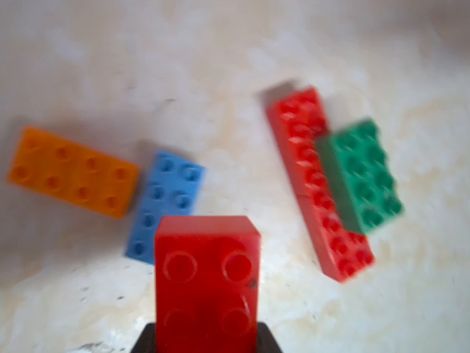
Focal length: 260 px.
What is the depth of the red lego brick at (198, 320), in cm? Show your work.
Actual size ≈ 2.8 cm
Endpoints: (157, 320), (256, 320)
Apparent size = 256 - 157 = 99 px
Distance from the camera = focal length · actual size / apparent size = 260 · 2.8 / 99 = 7.4 cm
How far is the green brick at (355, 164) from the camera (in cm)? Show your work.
Actual size ≈ 6.0 cm
Endpoints: (344, 129), (376, 227)
Apparent size = √((376 - 344)² + (227 - 129)²) = 103 px
Distance from the camera = focal length · actual size / apparent size = 260 · 6.0 / 103 = 15.1 cm
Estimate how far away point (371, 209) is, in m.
0.159
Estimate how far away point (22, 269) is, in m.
0.158
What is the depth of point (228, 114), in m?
0.178
